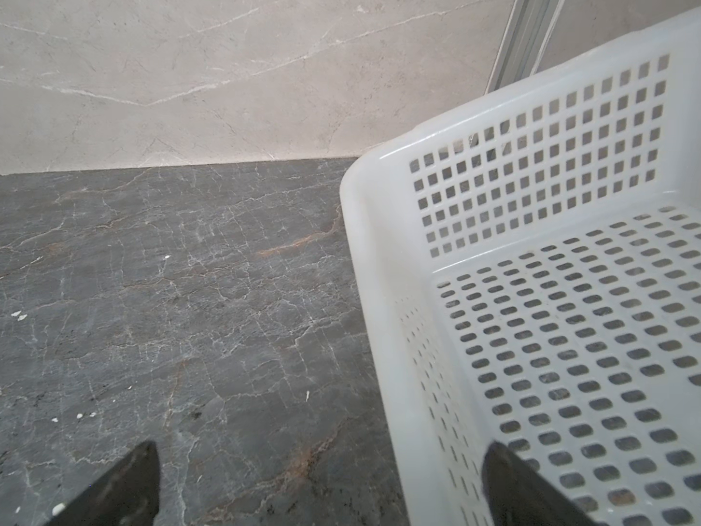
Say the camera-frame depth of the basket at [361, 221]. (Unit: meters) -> 0.18
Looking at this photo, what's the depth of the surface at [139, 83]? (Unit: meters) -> 0.35
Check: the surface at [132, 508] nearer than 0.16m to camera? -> yes
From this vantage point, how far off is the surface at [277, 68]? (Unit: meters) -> 0.38
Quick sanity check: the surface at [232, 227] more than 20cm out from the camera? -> yes
